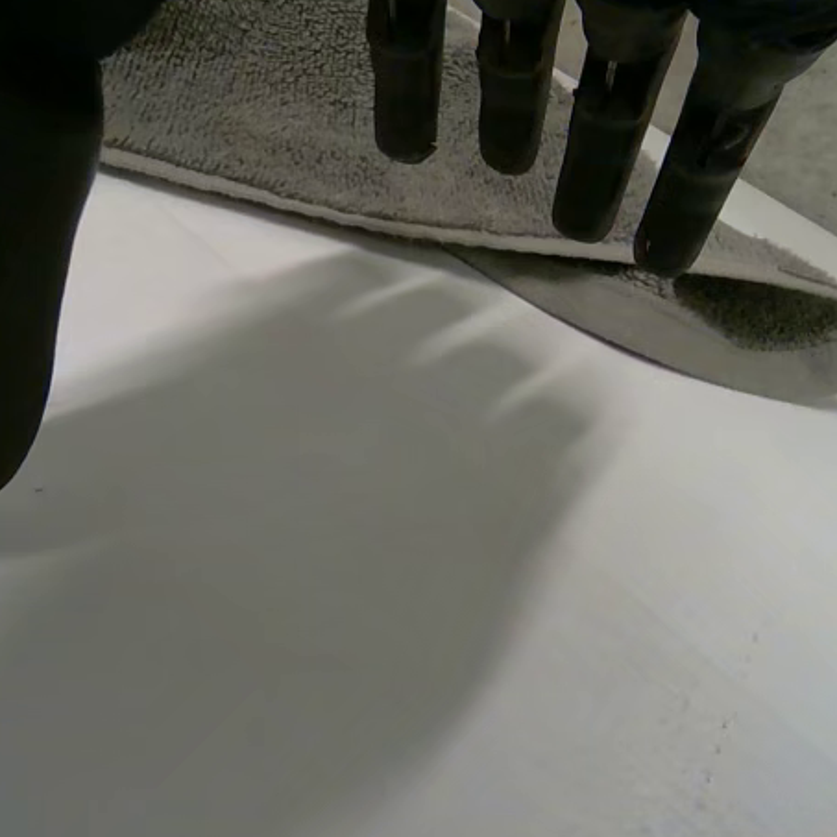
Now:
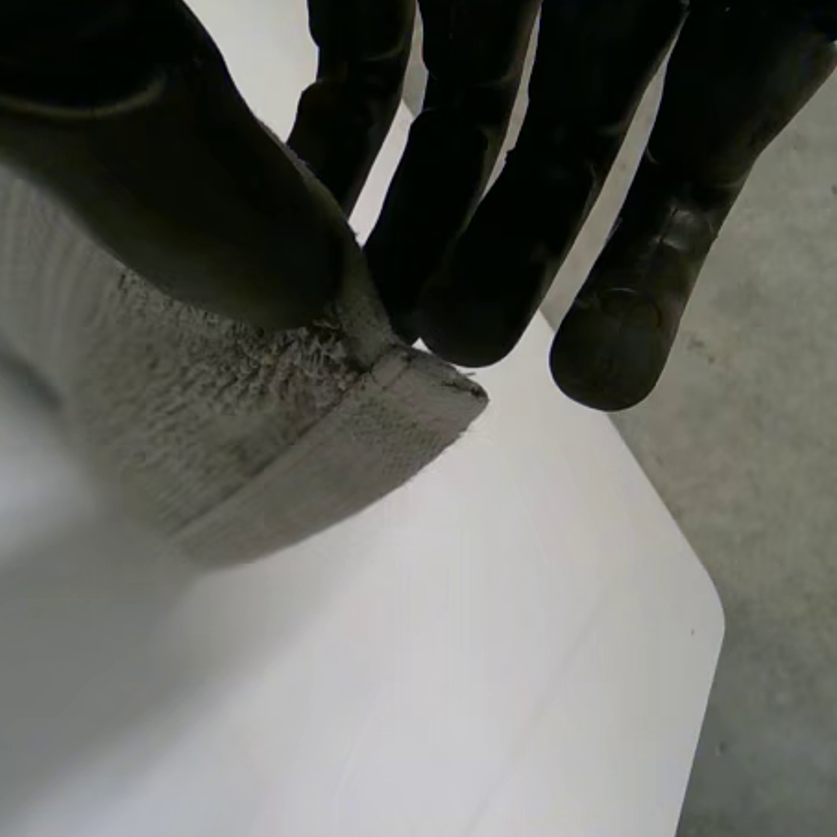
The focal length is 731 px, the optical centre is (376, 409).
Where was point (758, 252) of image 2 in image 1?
out of view
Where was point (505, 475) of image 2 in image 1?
out of view
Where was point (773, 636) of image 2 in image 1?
out of view
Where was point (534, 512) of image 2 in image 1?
out of view
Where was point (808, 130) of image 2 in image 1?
out of view
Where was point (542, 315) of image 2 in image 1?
out of view
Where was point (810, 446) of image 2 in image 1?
out of view
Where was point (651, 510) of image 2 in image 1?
out of view
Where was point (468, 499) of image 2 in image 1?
out of view
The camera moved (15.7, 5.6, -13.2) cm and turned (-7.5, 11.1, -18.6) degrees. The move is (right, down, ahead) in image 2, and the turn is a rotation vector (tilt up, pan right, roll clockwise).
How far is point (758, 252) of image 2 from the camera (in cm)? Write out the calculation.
In image 1: out of view, so can't triangulate
Depth ≈ 62.5 cm
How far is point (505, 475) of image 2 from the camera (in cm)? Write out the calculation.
In image 1: out of view, so can't triangulate
Depth ≈ 54.9 cm
